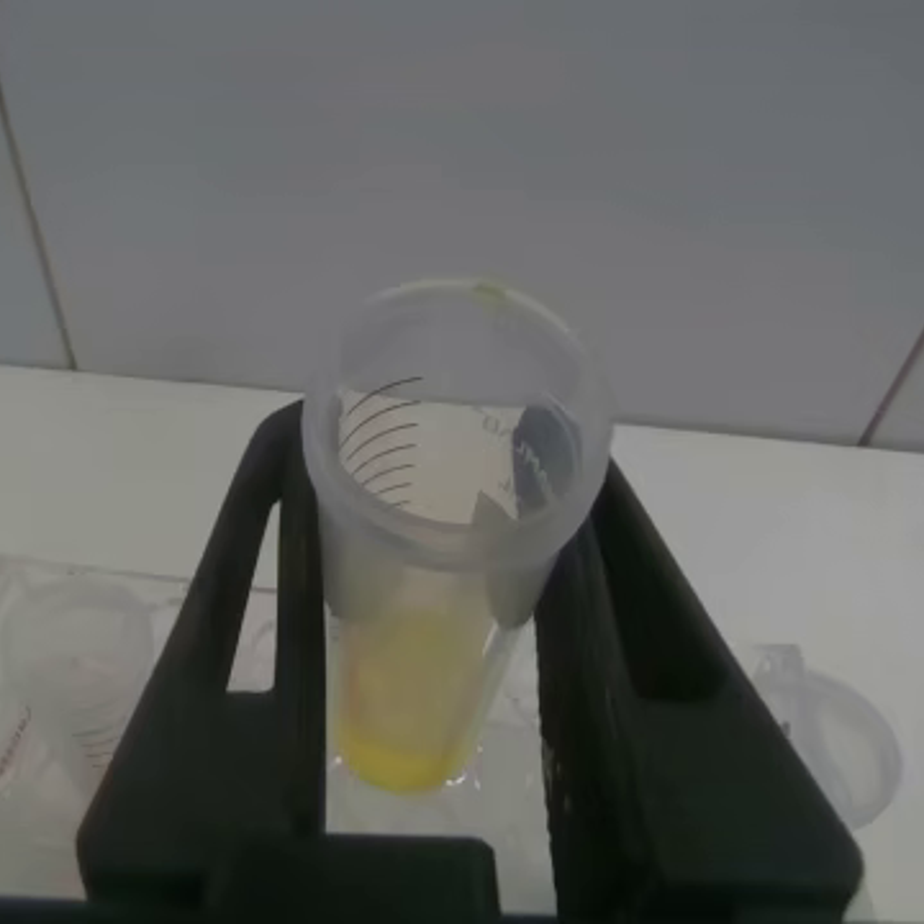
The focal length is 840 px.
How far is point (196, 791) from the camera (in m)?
0.071
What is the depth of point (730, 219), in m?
0.337
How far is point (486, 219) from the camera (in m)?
0.352
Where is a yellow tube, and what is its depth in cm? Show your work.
Location: (437, 568)
Edges: (308, 471), (543, 587)
Apparent size = sqrt((543 - 308)^2 + (587 - 471)^2) = 262 px
Physical size ≈ 3.1 cm
Depth = focal length * physical size / apparent size = 840 * 3.1 / 262 = 9.9 cm
